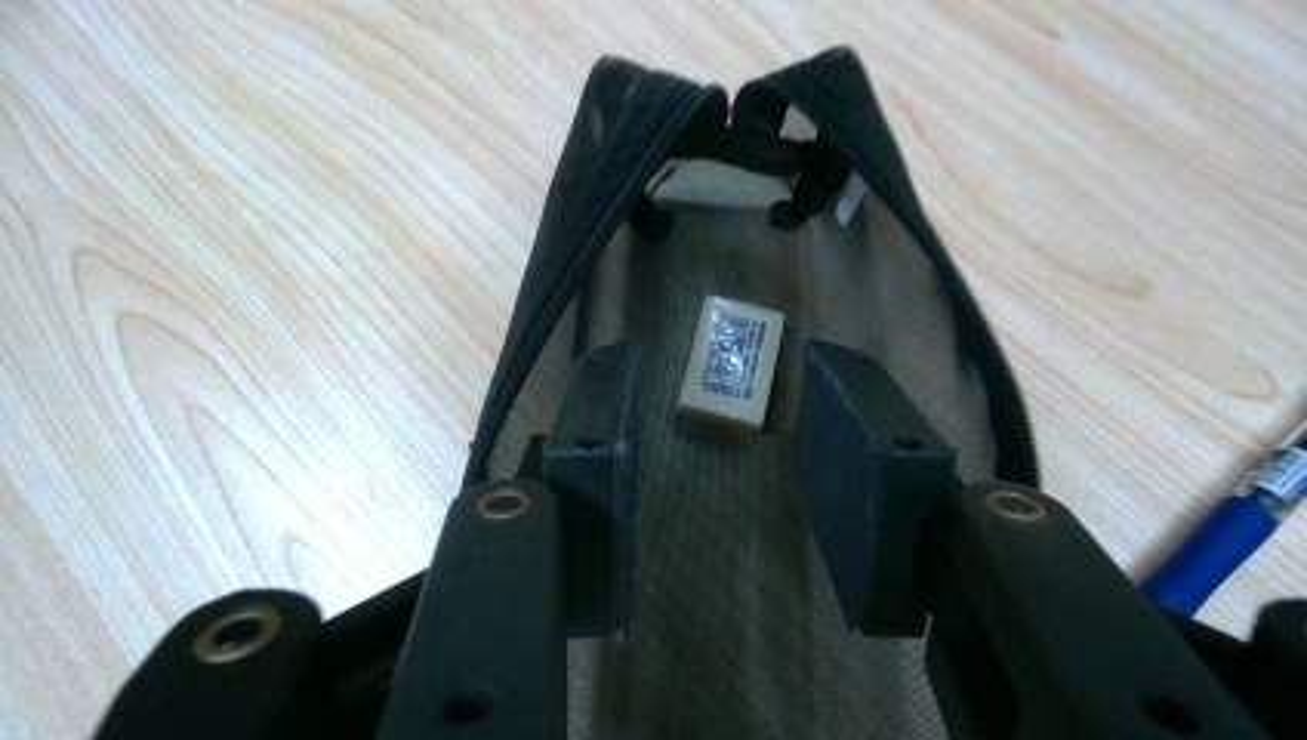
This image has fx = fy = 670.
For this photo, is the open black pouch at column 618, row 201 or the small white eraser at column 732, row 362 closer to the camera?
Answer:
The open black pouch
